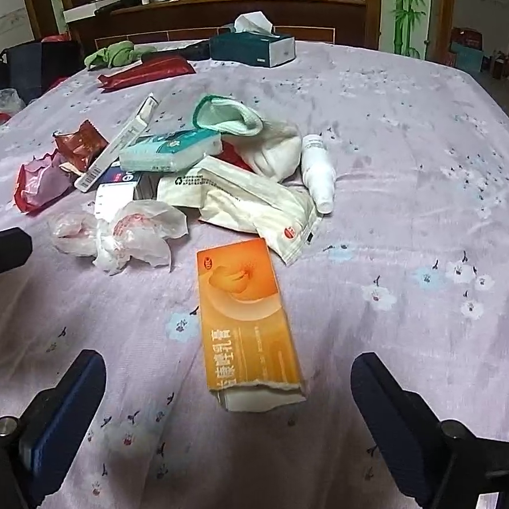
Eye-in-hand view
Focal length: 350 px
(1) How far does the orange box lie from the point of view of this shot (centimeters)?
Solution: About 18.6cm
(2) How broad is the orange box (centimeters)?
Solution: About 4.8cm
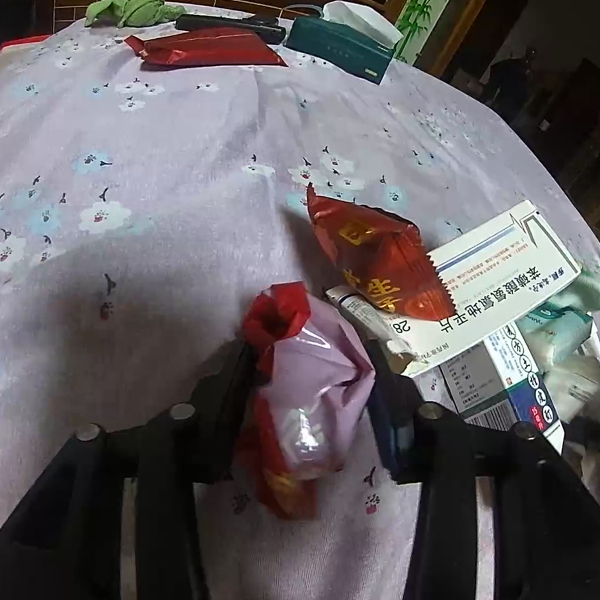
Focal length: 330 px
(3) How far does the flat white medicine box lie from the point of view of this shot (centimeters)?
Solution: About 13.0cm
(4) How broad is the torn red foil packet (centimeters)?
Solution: About 3.5cm
